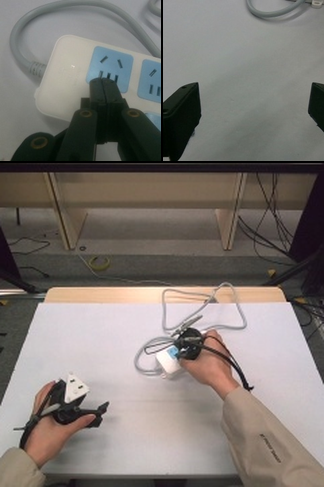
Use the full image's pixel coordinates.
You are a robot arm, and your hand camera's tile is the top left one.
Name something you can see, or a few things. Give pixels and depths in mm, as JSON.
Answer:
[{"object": "white power strip", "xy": [63, 80], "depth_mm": 116}]

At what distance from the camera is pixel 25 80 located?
0.146 m

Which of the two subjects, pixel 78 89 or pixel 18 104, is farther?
pixel 18 104

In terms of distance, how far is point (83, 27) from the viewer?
6.45 inches

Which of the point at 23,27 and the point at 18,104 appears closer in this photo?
the point at 18,104

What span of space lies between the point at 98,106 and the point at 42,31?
0.120m

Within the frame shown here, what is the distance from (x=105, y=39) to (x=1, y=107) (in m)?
0.125

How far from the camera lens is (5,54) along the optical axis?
0.153 metres

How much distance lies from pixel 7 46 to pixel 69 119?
0.104 metres

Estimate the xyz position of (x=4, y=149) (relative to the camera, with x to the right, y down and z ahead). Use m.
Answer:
(-0.065, 0.060, 0.130)

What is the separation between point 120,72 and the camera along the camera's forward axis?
0.388 ft

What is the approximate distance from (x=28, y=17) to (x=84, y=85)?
10.4 cm

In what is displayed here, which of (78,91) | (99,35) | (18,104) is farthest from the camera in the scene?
(99,35)

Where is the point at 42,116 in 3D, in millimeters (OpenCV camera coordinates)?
(-35, 33, 137)

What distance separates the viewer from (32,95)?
5.60 inches

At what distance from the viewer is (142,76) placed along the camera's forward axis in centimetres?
11.8

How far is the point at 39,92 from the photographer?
11.4 cm

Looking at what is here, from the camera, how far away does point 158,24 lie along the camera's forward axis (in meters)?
0.167
